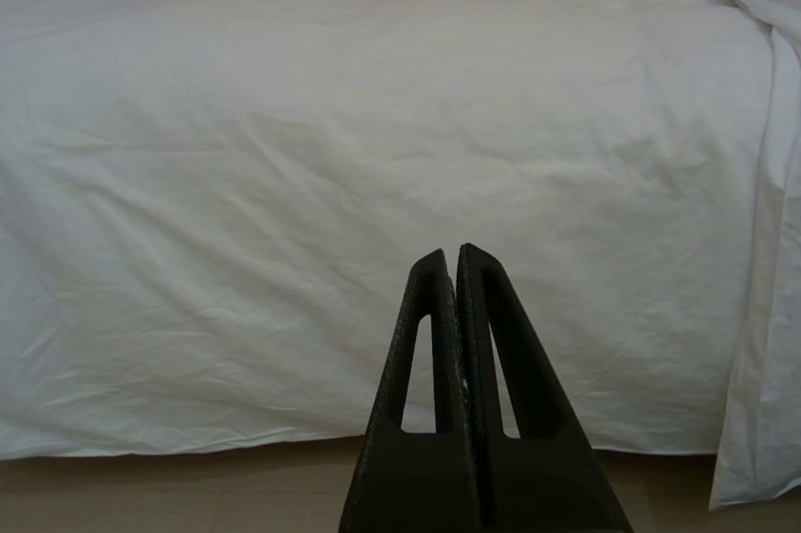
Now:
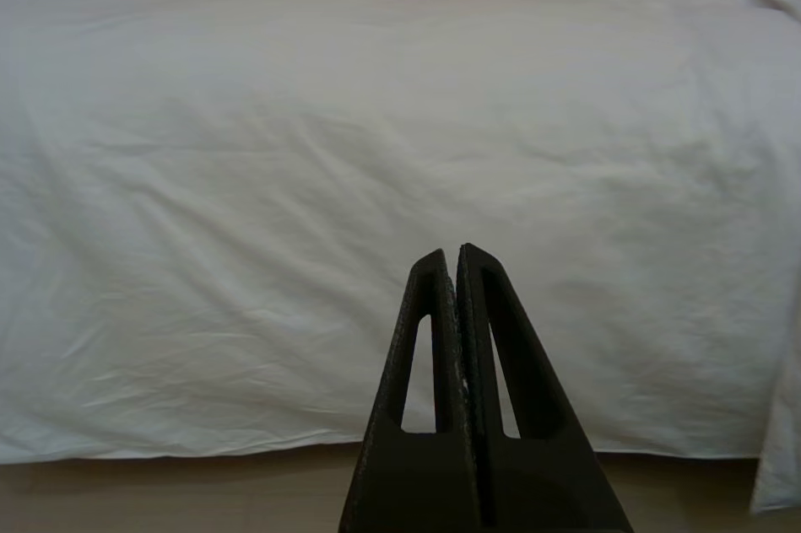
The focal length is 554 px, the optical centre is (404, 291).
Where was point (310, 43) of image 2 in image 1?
[261, 44]
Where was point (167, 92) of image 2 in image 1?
[119, 93]
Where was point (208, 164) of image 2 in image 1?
[160, 164]
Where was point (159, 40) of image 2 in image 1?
[113, 41]
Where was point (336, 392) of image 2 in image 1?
[295, 390]
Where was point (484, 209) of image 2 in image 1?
[432, 207]
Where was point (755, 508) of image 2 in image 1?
[713, 504]
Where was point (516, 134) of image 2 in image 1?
[463, 132]
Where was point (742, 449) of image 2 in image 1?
[700, 444]
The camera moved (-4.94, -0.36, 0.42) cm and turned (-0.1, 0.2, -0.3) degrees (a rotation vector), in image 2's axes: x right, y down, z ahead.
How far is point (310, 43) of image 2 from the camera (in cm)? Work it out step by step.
Same point in image 1: (261, 44)
Lens distortion: small
With the camera's turn undone = (261, 44) rotated by (0.1, -0.2, 0.3) degrees = (260, 42)
Disparity in x = 260 - 310 = -50 px
Pixels from centre = 260 - 404 = -144 px
Depth = (focal length * move right - pixels from centre * move ahead) / disparity = (554 * (-4.94) - (-144) * 0.42) / (-50) = (-2736.76 - (-60.48)) / (-50) = -2676.28 / (-50) = 53.5 cm
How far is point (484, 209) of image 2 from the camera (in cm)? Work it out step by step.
Same point in image 1: (432, 207)
Lens distortion: small
With the camera's turn undone = (432, 207) rotated by (0.1, -0.2, 0.3) degrees = (431, 206)
Disparity in x = 431 - 484 = -53 px
Pixels from centre = 431 - 404 = 27 px
Depth = (focal length * move right - pixels from centre * move ahead) / disparity = (554 * (-4.94) - 27 * 0.42) / (-53) = (-2736.76 - 11.34) / (-53) = -2748.1 / (-53) = 51.9 cm
